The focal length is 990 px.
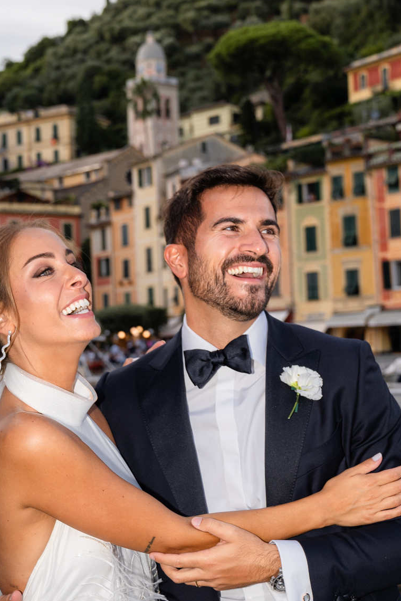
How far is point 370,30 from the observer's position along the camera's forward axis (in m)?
62.2

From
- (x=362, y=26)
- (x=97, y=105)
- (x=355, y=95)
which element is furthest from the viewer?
(x=97, y=105)

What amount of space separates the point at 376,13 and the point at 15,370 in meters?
63.9

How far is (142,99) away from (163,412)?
59.3 m

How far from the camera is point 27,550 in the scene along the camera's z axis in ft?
7.68

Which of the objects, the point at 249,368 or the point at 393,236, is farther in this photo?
the point at 393,236

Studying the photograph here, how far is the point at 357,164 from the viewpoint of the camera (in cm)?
4080

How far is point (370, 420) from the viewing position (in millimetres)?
2531

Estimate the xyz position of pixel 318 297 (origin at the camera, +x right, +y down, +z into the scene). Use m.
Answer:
(5.11, -0.14, 42.52)

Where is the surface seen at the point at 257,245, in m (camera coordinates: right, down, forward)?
(0.15, -0.15, 2.67)

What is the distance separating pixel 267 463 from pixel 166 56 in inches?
3130

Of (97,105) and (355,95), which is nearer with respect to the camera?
(355,95)

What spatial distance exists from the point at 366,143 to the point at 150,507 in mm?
40100

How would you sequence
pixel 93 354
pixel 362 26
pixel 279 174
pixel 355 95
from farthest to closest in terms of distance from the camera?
pixel 362 26, pixel 355 95, pixel 93 354, pixel 279 174

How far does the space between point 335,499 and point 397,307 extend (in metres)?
37.4

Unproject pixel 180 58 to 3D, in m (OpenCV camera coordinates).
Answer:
(-1.63, -19.45, 78.89)

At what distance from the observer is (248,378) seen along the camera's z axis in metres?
2.67

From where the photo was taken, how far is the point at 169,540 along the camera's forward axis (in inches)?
87.0

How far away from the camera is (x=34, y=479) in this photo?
2.23 metres

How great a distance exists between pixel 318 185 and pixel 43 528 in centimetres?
4094

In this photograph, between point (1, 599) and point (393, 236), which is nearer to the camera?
point (1, 599)

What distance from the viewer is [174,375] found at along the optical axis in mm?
2703

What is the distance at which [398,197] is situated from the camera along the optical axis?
3929cm
